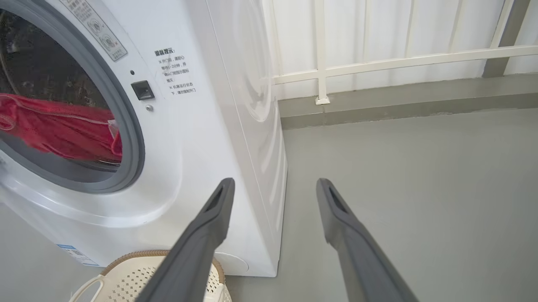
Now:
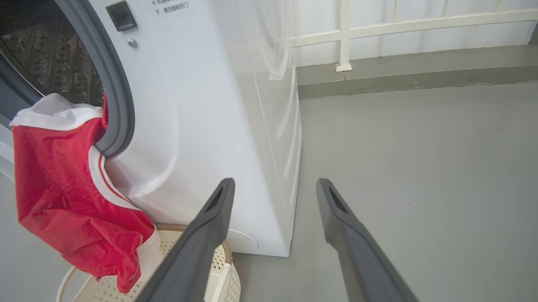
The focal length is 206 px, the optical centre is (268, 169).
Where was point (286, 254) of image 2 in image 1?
[274, 274]
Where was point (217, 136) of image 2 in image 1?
[213, 174]
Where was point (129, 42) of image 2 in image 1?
[147, 108]
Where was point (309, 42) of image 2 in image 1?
[291, 79]
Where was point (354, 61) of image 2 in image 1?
[332, 95]
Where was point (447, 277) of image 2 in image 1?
[416, 288]
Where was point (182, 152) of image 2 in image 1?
[184, 187]
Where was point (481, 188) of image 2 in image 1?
[443, 207]
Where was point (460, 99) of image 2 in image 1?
[424, 127]
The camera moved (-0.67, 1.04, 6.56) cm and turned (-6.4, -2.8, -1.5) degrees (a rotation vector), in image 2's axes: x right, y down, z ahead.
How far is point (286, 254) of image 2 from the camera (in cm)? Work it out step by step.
In image 1: (274, 274)
Lens distortion: small
Without the rotation = (274, 274) rotated by (6.4, 2.8, 1.5) degrees = (281, 247)
Disparity in y = 247 − 254 = -7 px, too small to triangulate
Depth ≈ 43.0 cm
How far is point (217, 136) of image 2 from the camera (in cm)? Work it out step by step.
In image 1: (213, 174)
Lens distortion: small
Without the rotation = (213, 174) rotated by (6.4, 2.8, 1.5) degrees = (224, 150)
Disparity in y = 150 − 136 = 14 px
Pixels from centre = 150 − 169 = -19 px
Depth = (focal length × move down − pixels from centre × move ahead) / disparity = (206 × 1.04 − (-19) × 6.56) / 14 = (214.24 − (-124.64)) / 14 = 338.88 / 14 = 24.2 cm
